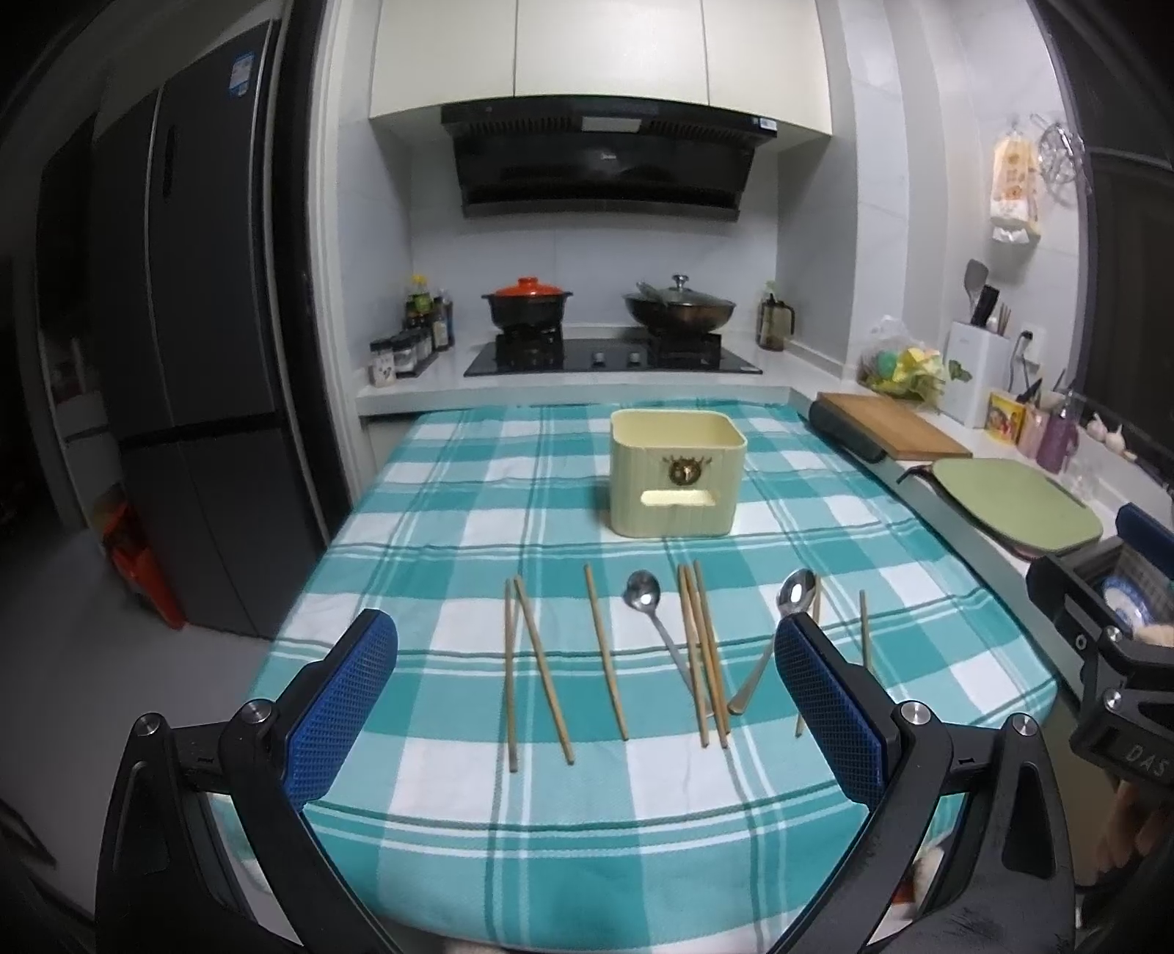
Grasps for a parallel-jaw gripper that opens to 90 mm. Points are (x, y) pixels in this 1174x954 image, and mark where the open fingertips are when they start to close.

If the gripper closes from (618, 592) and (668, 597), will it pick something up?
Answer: Yes

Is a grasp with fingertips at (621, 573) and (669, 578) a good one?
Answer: No

